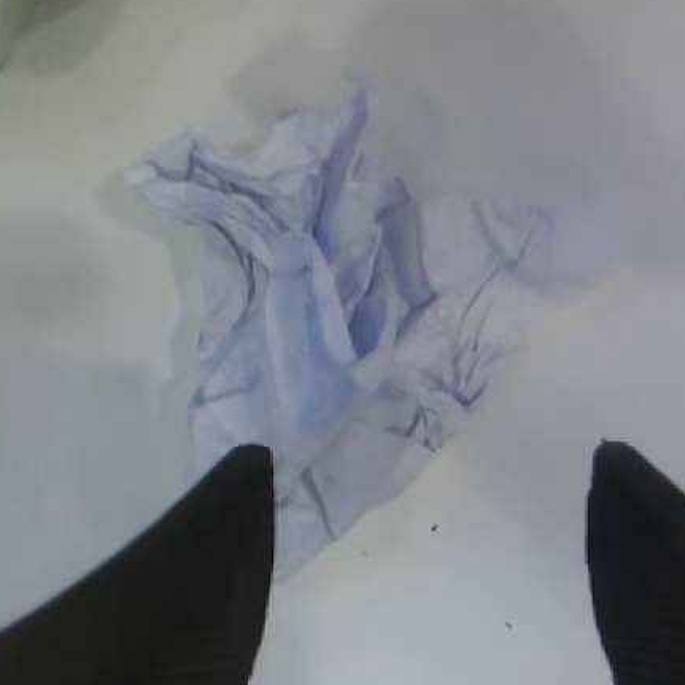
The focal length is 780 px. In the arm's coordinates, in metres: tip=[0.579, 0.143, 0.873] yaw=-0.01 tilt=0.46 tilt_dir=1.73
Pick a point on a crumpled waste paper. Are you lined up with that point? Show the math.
Crumpled waste paper: pixel (337, 336)
Spot straight below the gripper: (455, 436)
Error right in the image: about -0.021 m
Error up in the image: about 0.026 m
Image right, in the arm's axes = (cos(yaw), sin(yaw)) = (cos(-0.01), sin(-0.01)) = (1.000, -0.010)
Image up, in the arm's axes = (-sin(yaw), cos(yaw)) = (0.010, 1.000)
Move = error right * image right + error up * image up = -0.021 * (1.000, -0.010) + 0.026 * (0.010, 1.000) = (-0.021, 0.026) m
New position = tip + move = (0.579, 0.143) + (-0.021, 0.026) = (0.558, 0.169) m
Length of the move = sqrt((-0.021)^2 + 0.026^2) = 0.033 m
Lined up (within 0.02 m)? 0.033 >= 0.02, so no
